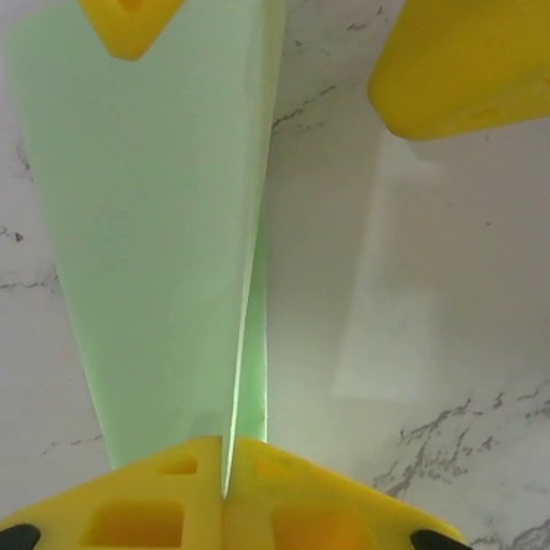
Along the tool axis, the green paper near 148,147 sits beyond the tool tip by 7.0cm.
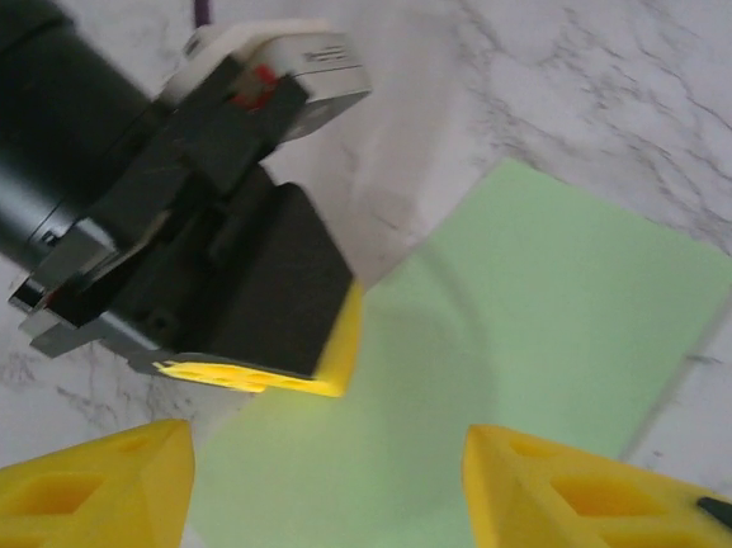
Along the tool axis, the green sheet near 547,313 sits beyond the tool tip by 9.4cm.
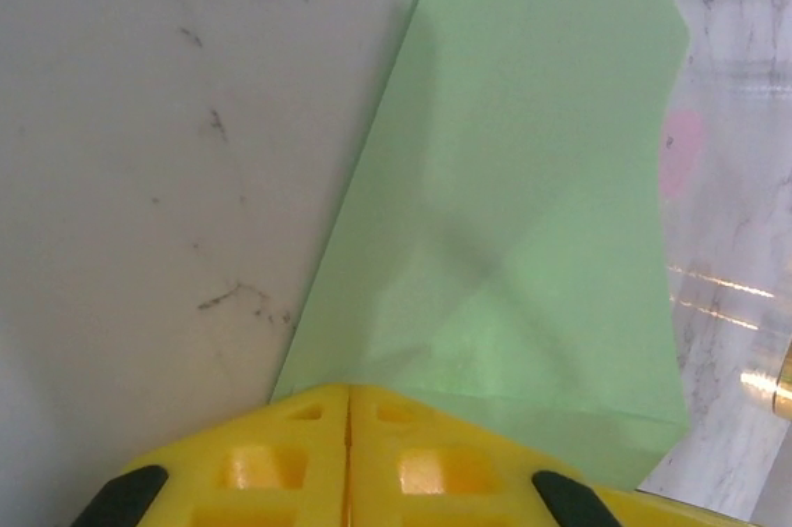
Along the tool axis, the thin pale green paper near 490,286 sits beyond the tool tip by 2.5cm.
